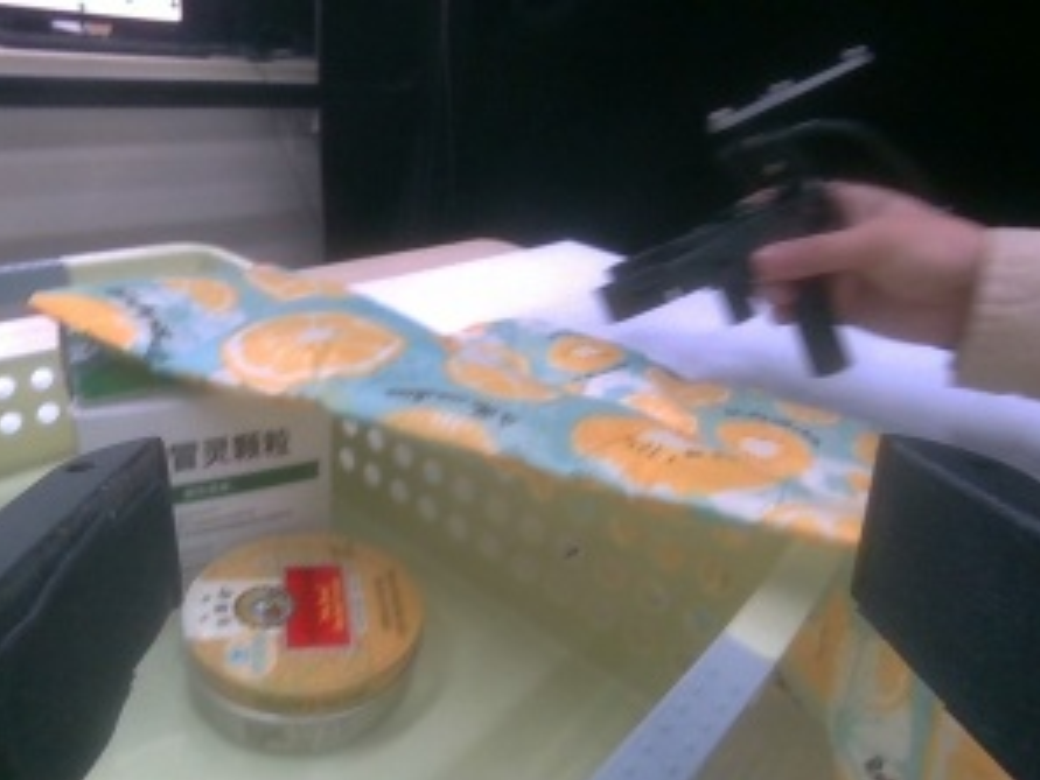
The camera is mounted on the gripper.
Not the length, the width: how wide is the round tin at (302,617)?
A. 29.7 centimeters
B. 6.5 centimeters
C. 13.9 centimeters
B.
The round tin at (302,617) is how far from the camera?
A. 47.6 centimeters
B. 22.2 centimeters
B.
